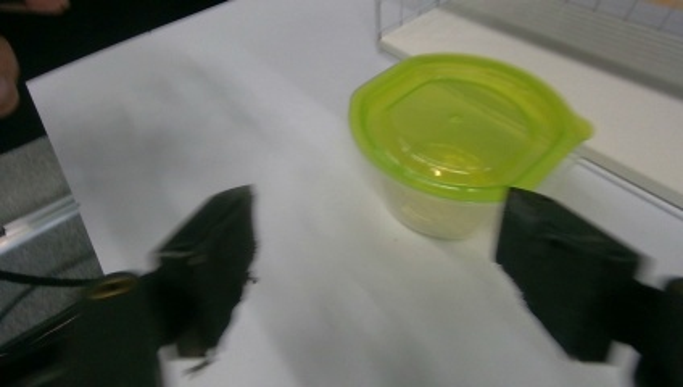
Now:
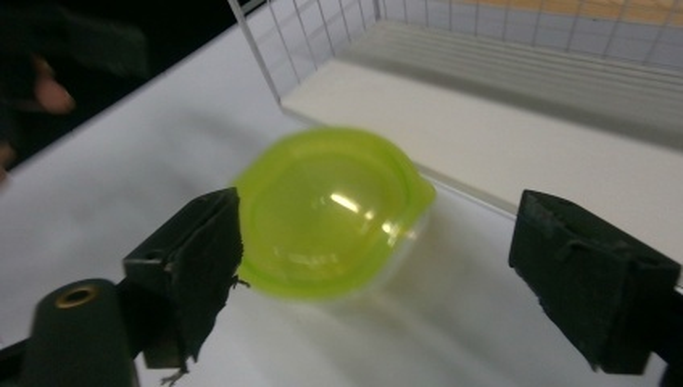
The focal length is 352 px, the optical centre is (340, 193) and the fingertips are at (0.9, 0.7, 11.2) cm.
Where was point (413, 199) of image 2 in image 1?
[559, 145]
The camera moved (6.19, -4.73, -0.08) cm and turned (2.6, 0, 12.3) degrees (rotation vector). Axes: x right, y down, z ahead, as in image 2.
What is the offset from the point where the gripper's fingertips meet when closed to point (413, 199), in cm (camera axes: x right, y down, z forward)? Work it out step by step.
Match in image 1: (559, 145)
Lens distortion: small
Without the rotation = (559, 145) rotated by (-2.6, 0, -12.3) degrees = (544, 116)
Parallax in x = 544 − 413 = 131 px
Pixels from centre = 544 − 340 = 204 px
Depth = (focal length × move right − pixels from centre × move ahead) / parallax = (352 × 6.19 − 204 × (-0.08)) / 131 = (2178.88 − (-16.32)) / 131 = 2195.2 / 131 = 16.8 cm
Right of the camera = (x − centre x) × depth / focal length = (413 − 340) × 16.8 / 352 = 3.5 cm
Down from the camera = (y − centre y) × depth / focal length = (199 − 193) × 16.8 / 352 = 0.3 cm
From the fingertips = (right, down, depth) − fingertips = (3.5, 0.3, 16.8) − (0.9, 0.7, 11.2) = (2.6, -0.4, 5.6) cm
Between the fingers? no
